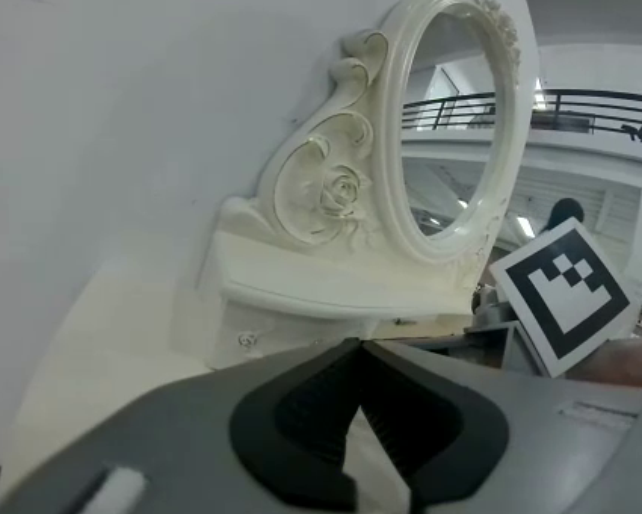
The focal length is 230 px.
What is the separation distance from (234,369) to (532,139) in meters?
3.466

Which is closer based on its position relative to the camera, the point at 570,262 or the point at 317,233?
the point at 570,262

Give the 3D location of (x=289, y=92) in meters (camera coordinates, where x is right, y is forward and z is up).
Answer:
(-0.048, 0.254, 0.210)

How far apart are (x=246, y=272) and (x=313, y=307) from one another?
0.192ft

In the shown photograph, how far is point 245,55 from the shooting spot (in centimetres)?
21.3

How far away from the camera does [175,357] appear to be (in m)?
0.303

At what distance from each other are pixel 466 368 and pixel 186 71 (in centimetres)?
34.7

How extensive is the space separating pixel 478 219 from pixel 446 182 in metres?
3.734

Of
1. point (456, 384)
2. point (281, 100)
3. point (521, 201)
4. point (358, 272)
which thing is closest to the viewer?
point (456, 384)

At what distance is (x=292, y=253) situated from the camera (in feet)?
0.979

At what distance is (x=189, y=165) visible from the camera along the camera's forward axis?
241mm

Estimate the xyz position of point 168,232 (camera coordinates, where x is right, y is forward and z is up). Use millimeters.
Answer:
(-185, 256, 26)

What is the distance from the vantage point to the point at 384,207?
1.109 feet

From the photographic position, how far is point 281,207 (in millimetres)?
270

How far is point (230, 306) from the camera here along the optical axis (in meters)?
0.165

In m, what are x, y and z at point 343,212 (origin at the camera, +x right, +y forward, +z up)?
(0.029, 0.291, 0.058)

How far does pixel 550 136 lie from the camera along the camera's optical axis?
1655 mm

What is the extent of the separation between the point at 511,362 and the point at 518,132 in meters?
0.810

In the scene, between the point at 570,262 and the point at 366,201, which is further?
the point at 366,201

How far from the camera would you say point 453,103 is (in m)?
2.915

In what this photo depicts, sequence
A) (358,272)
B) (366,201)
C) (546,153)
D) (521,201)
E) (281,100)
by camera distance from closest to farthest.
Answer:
(281,100)
(366,201)
(358,272)
(546,153)
(521,201)

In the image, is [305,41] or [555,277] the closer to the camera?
[555,277]

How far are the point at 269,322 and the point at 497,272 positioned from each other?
164 millimetres
